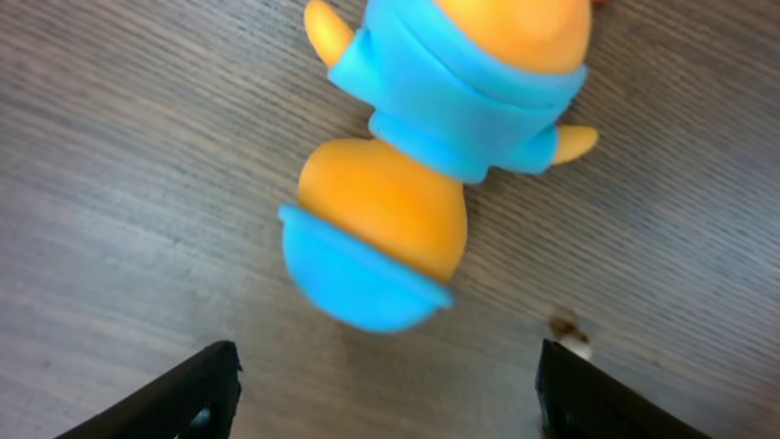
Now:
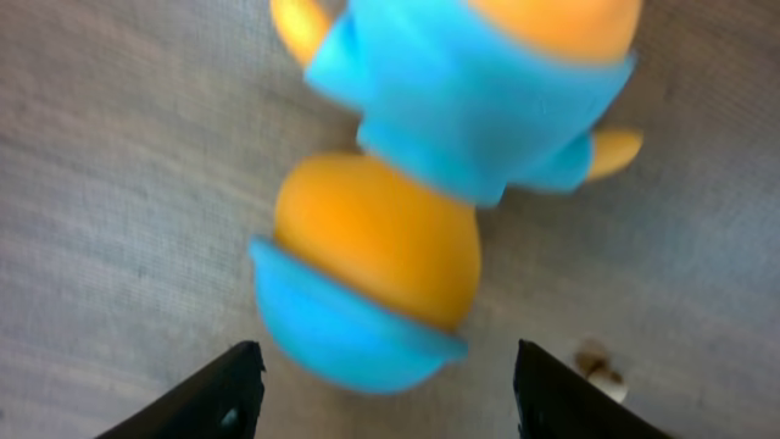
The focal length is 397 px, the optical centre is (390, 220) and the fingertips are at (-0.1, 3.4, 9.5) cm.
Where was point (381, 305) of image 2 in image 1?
[389, 257]
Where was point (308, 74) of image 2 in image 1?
[333, 73]
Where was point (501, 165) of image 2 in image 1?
[484, 150]
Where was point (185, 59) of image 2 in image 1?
[224, 54]
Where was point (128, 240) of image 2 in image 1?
[166, 211]
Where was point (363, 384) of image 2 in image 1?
[368, 323]
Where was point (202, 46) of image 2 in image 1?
[239, 45]
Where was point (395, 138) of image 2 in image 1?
[401, 126]
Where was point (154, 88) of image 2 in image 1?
[195, 78]
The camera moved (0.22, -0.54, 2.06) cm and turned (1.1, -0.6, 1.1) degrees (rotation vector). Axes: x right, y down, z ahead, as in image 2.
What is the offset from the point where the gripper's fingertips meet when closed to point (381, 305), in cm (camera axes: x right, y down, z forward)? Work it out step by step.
Same point in image 1: (389, 257)
Lens distortion: small
Without the rotation = (389, 257) rotated by (-1.1, 0.6, -1.1) degrees = (394, 265)
Disparity in y = 265 - 305 = -40 px
Pixels from centre = 265 - 220 = 45 px
Depth = (focal length * move down - pixels from centre * move ahead) / disparity = (397 * (-0.54) - 45 * 2.06) / (-40) = (-214.38 - 92.7) / (-40) = -307.08 / (-40) = 7.7 cm
Right of the camera = (x - centre x) * depth / focal length = (381 - 390) * 7.7 / 397 = -0.2 cm
Down from the camera = (y - centre y) * depth / focal length = (305 - 220) * 7.7 / 397 = 1.6 cm
Offset = (right, down, depth) - fingertips = (-0.2, 1.6, 7.7) - (-0.1, 3.4, 9.5) = (-0.1, -1.8, -1.8) cm
Between the fingers? no
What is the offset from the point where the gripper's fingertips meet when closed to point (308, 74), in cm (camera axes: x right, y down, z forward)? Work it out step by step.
Same point in image 1: (333, 73)
Lens distortion: small
Without the rotation = (333, 73) rotated by (-1.1, 0.6, -1.1) degrees = (335, 83)
Disparity in x = 335 - 308 = 27 px
Pixels from centre = 335 - 390 = -55 px
Depth = (focal length * move right - pixels from centre * move ahead) / disparity = (397 * 0.22 - (-55) * 2.06) / 27 = (87.34 - (-113.3)) / 27 = 200.64 / 27 = 7.4 cm
Right of the camera = (x - centre x) * depth / focal length = (308 - 390) * 7.4 / 397 = -1.5 cm
Down from the camera = (y - centre y) * depth / focal length = (74 - 220) * 7.4 / 397 = -2.7 cm
Offset = (right, down, depth) - fingertips = (-1.5, -2.7, 7.4) - (-0.1, 3.4, 9.5) = (-1.4, -6.1, -2.1) cm
Between the fingers? no
